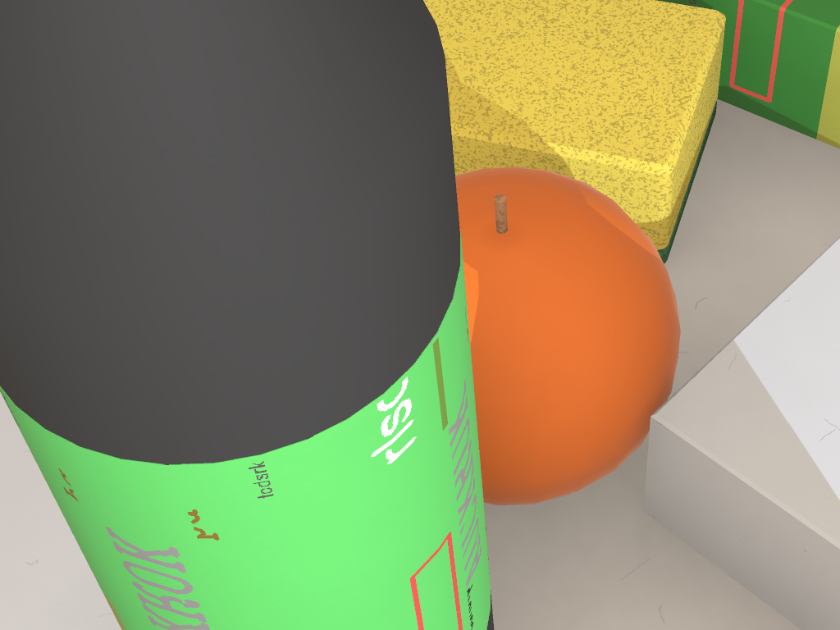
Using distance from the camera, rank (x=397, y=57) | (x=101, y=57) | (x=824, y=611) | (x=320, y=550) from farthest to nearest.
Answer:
(x=824, y=611) > (x=320, y=550) > (x=397, y=57) > (x=101, y=57)

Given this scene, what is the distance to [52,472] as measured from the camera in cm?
22.6

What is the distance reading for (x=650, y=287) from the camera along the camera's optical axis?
332 mm

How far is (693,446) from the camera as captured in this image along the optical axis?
0.327m

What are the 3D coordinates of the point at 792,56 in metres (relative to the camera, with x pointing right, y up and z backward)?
(0.108, 0.075, -0.425)

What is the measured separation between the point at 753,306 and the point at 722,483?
0.090 metres

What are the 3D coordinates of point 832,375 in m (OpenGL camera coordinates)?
(0.094, -0.014, -0.336)

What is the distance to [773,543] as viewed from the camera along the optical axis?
328 millimetres

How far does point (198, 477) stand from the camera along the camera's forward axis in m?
0.207

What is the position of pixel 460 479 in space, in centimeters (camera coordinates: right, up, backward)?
(0.7, -2.8, -25.1)

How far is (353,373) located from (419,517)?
0.047 metres

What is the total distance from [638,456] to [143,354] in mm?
214

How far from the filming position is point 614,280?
1.066 feet

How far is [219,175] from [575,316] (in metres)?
0.159

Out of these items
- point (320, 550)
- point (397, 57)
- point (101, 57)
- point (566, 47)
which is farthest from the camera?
point (566, 47)

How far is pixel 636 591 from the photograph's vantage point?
1.158ft

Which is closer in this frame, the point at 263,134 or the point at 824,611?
the point at 263,134

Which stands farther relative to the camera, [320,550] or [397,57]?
[320,550]

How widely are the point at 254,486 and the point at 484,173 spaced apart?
0.153 metres

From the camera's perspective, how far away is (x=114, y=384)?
7.54 inches

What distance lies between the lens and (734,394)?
33.4 centimetres

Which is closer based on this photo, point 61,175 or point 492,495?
point 61,175

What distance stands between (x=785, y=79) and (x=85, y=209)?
305 millimetres
